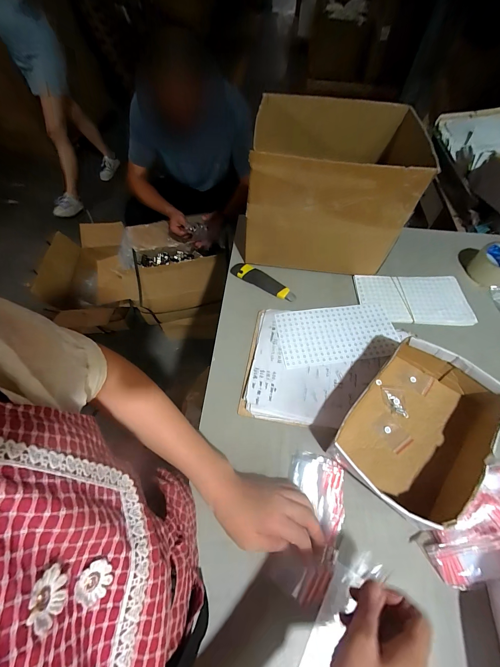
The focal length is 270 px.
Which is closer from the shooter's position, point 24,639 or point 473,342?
point 24,639

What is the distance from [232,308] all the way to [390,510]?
0.437 meters

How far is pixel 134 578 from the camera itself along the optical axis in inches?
7.78

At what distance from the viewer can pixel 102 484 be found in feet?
0.697

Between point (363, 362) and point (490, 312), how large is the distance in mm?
317

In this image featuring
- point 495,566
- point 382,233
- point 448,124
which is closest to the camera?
point 495,566

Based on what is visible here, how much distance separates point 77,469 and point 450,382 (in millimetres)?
533

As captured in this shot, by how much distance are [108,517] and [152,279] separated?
2.979 ft

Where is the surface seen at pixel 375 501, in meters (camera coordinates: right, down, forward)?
(0.184, 0.246, 0.403)

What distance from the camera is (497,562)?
0.356 metres

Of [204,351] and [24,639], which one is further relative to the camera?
[204,351]

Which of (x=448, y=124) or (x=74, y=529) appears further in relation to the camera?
(x=448, y=124)

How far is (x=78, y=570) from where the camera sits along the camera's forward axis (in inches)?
7.10

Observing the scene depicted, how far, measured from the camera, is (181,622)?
277mm

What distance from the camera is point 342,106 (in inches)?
20.13

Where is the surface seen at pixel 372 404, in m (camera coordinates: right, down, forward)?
(0.207, 0.120, 0.462)

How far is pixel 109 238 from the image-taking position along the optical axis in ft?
5.173

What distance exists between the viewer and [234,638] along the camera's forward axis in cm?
34.2

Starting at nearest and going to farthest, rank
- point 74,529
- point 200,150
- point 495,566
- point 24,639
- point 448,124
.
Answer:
point 24,639 < point 74,529 < point 495,566 < point 448,124 < point 200,150

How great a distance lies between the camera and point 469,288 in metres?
0.610

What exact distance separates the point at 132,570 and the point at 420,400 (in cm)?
46.1

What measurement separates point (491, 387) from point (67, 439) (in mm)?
542

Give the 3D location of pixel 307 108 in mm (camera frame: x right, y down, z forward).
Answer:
(114, -445, 543)
